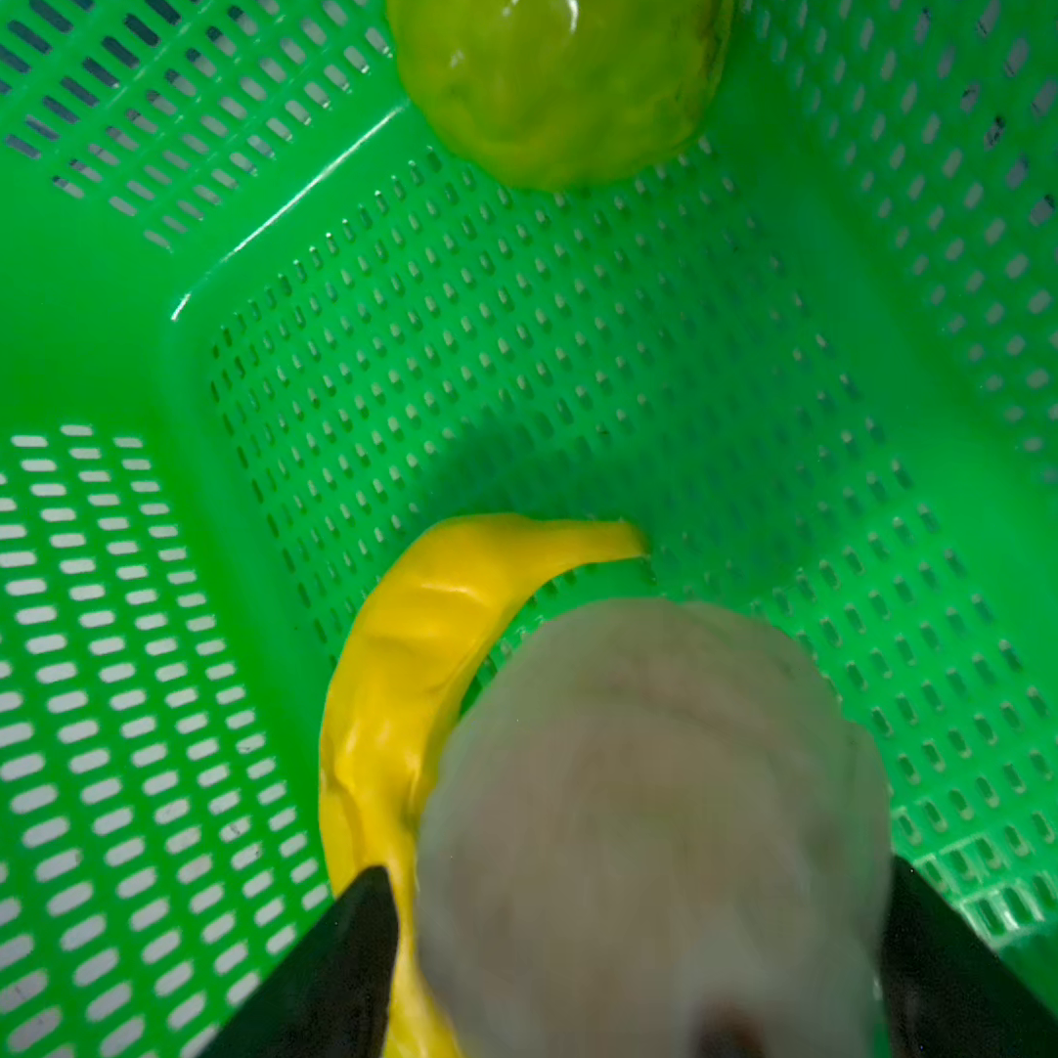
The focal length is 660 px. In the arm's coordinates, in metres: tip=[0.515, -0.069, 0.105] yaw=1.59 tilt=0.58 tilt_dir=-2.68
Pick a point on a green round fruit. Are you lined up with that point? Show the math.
Green round fruit: pixel (559, 13)
Spot straight below the gripper: (615, 893)
Gap right in the picture: about -0.013 m
Gap up in the picture: about 0.135 m
Picture right, in the arm's axes = (cos(yaw), sin(yaw)) = (cos(1.59), sin(1.59)) = (-0.019, 1.000)
Picture up, in the arm's axes = (-sin(yaw), cos(yaw)) = (-1.000, -0.019)
Move = gap right * picture right + gap up * picture up = -0.013 * (-0.019, 1.000) + 0.135 * (-1.000, -0.019) = (-0.135, -0.016) m
Goal = tip + move = (0.515, -0.069) + (-0.135, -0.016) = (0.380, -0.085) m
Length of the move = sqrt((-0.135)^2 + (-0.016)^2) = 0.136 m
Lined up (within 0.02 m)? 0.136 >= 0.02, so no
